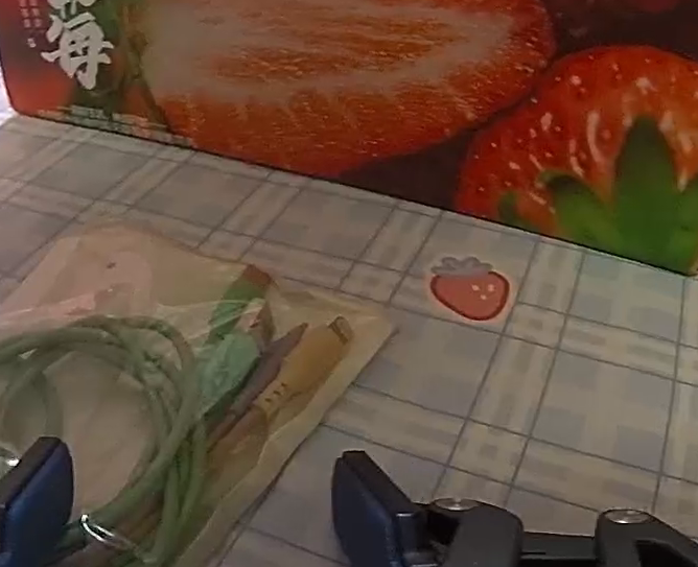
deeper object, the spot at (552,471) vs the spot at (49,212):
the spot at (49,212)
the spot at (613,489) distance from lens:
176 mm
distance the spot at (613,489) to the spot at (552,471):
16 mm
